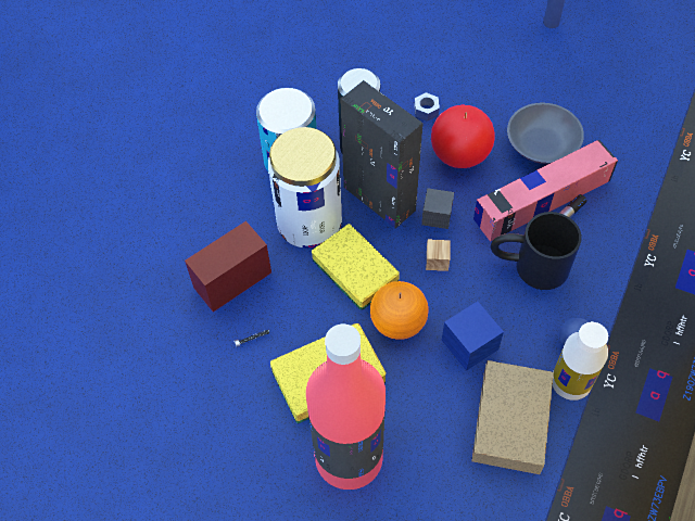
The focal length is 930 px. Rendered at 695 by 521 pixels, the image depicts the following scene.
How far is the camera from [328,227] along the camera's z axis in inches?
45.33

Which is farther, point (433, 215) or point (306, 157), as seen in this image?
point (433, 215)

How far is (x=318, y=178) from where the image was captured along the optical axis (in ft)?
3.479

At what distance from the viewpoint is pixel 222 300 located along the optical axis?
1.132 meters

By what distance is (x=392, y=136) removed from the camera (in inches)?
41.11

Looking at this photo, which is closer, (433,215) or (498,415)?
(498,415)

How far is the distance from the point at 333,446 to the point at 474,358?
241 mm

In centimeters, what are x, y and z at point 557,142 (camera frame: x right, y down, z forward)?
(28.2, -15.8, 125.5)

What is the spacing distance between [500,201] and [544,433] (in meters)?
0.298

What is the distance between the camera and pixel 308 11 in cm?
139.4

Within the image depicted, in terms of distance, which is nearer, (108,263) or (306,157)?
(306,157)

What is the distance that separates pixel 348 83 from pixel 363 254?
0.212 meters

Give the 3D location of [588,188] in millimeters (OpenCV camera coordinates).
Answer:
(311, -93, 1208)

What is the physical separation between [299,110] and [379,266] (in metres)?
0.219

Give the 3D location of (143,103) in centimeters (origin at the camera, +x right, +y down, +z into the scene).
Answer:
(-28.8, -22.2, 131.0)

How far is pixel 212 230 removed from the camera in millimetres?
1199

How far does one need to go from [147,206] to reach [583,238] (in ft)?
1.855

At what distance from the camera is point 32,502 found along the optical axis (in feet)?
3.354

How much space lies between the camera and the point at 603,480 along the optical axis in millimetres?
1970

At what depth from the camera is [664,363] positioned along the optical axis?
6.903ft

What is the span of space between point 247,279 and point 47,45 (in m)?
0.526
